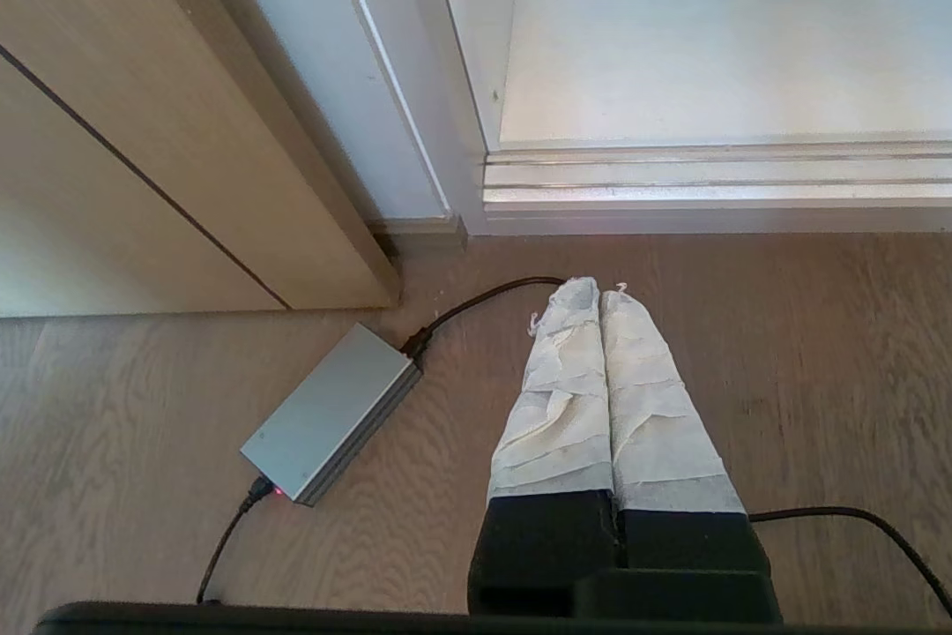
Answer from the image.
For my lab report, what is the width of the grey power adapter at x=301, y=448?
About 10.8 cm across.
